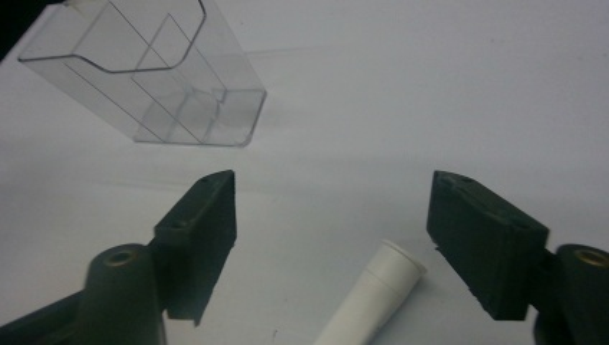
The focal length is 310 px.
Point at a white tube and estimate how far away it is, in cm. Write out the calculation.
Position in the image: (392, 273)
Edge pixels: (350, 291), (388, 317)
Size in pixels = sqrt((388 - 350)**2 + (317 - 291)**2) = 46 px
True size ~ 2.1 cm
Depth = focal length * true size / size in pixels = 310 * 2.1 / 46 = 14.2 cm
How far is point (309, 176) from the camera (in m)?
0.216
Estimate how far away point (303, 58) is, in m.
0.270
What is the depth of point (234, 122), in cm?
23.6
